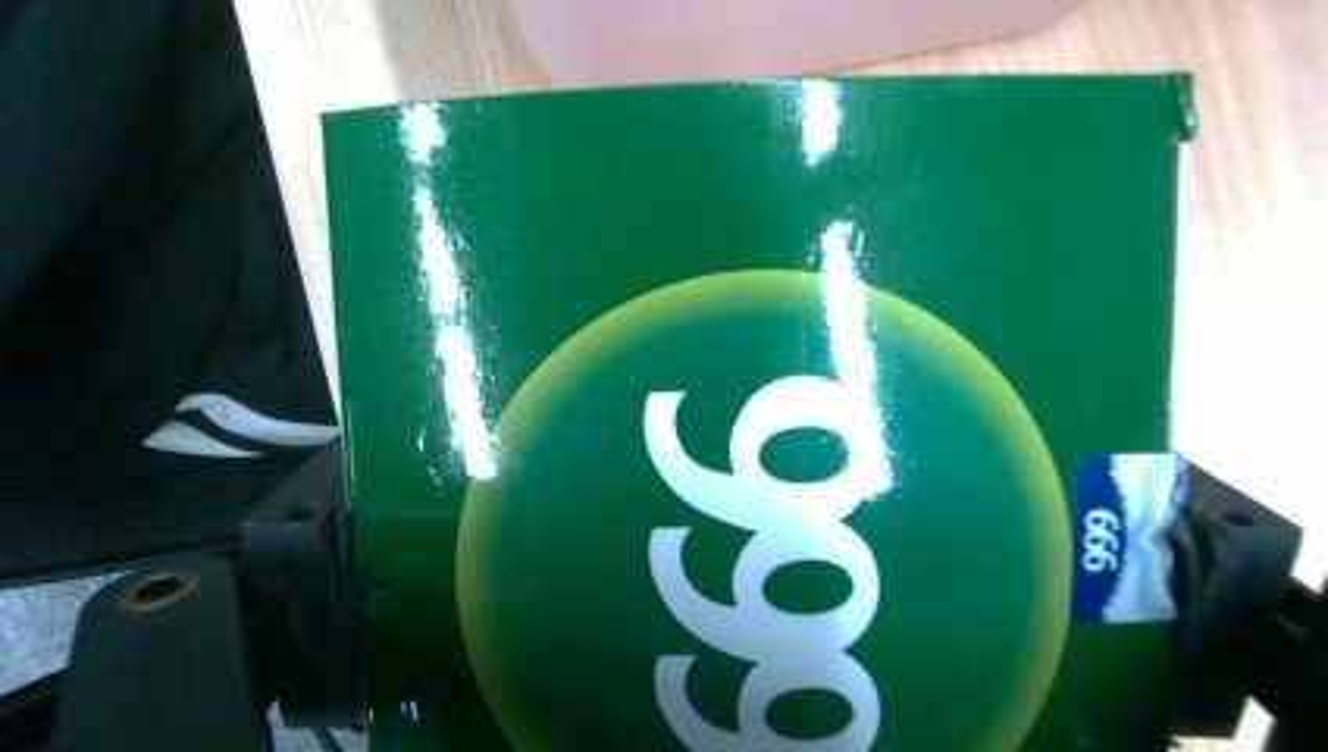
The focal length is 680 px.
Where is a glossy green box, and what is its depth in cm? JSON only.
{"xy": [753, 321], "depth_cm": 6.3}
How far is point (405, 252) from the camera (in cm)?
6.4
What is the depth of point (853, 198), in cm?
6.1
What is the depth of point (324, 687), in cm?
7.1
